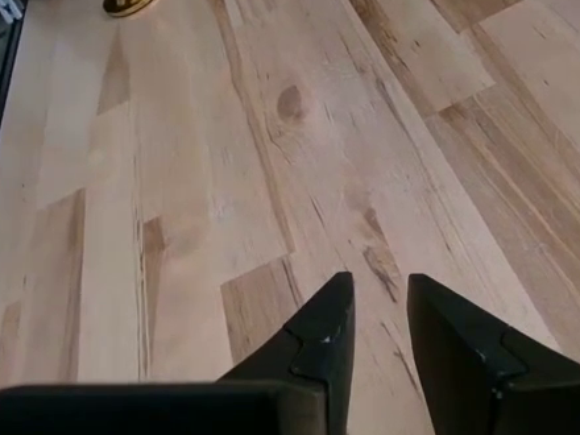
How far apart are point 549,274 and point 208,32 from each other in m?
0.31

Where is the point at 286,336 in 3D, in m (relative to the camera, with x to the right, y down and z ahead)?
(0.000, 0.020, 0.071)

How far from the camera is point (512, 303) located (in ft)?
0.54

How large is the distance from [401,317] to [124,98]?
28.7 cm

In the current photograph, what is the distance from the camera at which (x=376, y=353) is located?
0.586 feet

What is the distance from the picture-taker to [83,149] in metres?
0.35

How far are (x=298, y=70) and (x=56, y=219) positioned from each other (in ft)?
0.64

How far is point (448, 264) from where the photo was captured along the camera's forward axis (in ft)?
0.60

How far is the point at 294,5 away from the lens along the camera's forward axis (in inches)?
12.93

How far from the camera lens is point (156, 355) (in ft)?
0.74

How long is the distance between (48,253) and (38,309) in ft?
0.13

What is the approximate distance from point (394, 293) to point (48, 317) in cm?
21.0

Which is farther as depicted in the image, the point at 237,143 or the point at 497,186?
the point at 237,143

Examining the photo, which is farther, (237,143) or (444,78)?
(237,143)

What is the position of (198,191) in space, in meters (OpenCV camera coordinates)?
(-0.055, -0.016, 0.273)

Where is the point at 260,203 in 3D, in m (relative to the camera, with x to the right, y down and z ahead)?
(-0.016, -0.008, 0.247)

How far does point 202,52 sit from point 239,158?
12.5 centimetres

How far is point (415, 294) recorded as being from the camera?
91 millimetres

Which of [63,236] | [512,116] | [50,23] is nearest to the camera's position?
[512,116]

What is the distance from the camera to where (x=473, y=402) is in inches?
2.48

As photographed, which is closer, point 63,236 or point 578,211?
point 578,211

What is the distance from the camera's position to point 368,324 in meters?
0.19

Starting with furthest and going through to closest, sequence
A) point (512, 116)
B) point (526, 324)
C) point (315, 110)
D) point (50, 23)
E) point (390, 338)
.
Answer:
point (50, 23) → point (315, 110) → point (512, 116) → point (390, 338) → point (526, 324)
